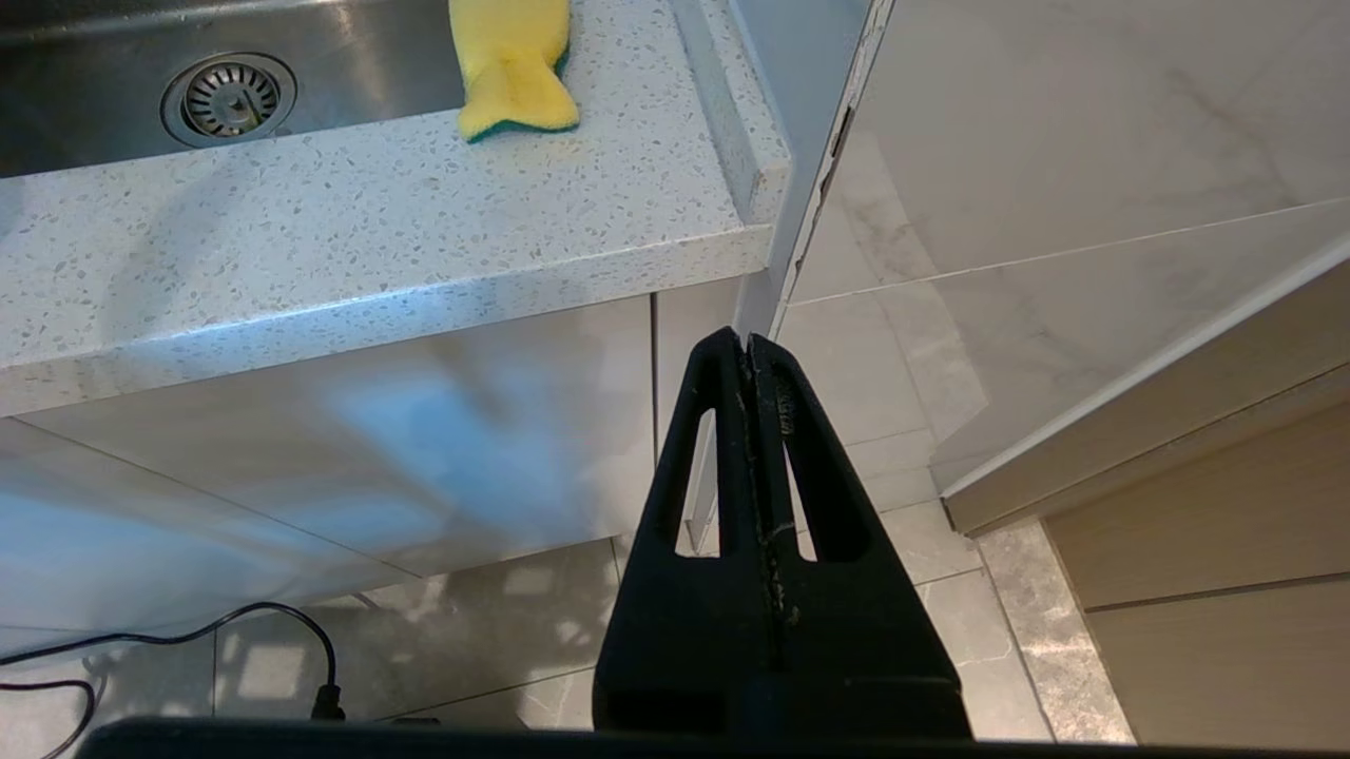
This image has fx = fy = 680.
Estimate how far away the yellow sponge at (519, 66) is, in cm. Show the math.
True size: about 4.9 cm
Edges: (460, 71), (562, 63)
Size in pixels = sqrt((562 - 460)^2 + (71 - 63)^2) = 102 px
Distance = focal length * true size / size in pixels = 680 * 4.9 / 102 = 32.7 cm
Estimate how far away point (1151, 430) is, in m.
0.65
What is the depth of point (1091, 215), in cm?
34.1
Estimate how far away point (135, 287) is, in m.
0.28
